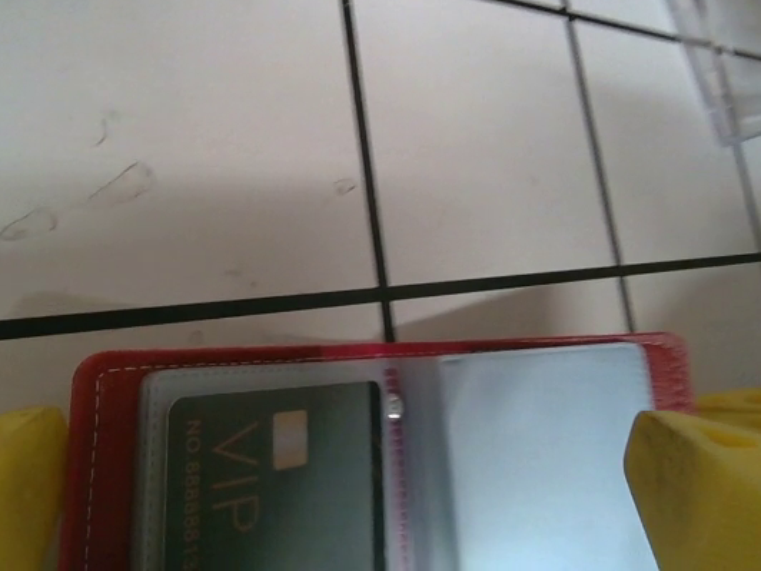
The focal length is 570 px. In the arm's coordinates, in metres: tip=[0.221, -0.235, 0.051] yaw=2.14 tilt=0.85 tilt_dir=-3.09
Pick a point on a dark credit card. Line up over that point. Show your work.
Dark credit card: at (272, 470)
Where the gripper would land: (300, 428)
Error right in the picture ≈ -0.006 m
Error up in the picture ≈ -0.007 m
Picture right, in the arm's axes = (cos(yaw), sin(yaw)) = (cos(2.14), sin(2.14)) = (-0.539, 0.842)
Picture up, in the arm's axes = (-sin(yaw), cos(yaw)) = (-0.842, -0.539)
Move = error right · picture right + error up · picture up = -0.006 · (-0.539, 0.842) + (-0.007) · (-0.842, -0.539) = (0.009, -0.001) m
Target = tip + move = (0.221, -0.235) + (0.009, -0.001) = (0.230, -0.236) m
Distance to move = √(0.009² + (-0.001)²) = 0.009 m
Already lined up (within 0.02 m)? 0.009 < 0.02, so yes
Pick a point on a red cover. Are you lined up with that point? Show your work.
Red cover: at (106, 378)
Where the gripper would land: (300, 428)
Error right in the picture ≈ -0.035 m
Error up in the picture ≈ 0.010 m
Picture right, in the arm's axes = (cos(yaw), sin(yaw)) = (cos(2.14), sin(2.14)) = (-0.539, 0.842)
Picture up, in the arm's axes = (-sin(yaw), cos(yaw)) = (-0.842, -0.539)
Move = error right · picture right + error up · picture up = -0.035 · (-0.539, 0.842) + 0.010 · (-0.842, -0.539) = (0.010, -0.035) m
Target = tip + move = (0.221, -0.235) + (0.010, -0.035) = (0.231, -0.270) m
Distance to move = √(0.010² + (-0.035)²) = 0.036 m
Lined up (within 0.02 m)? 0.036 ≥ 0.02, so no
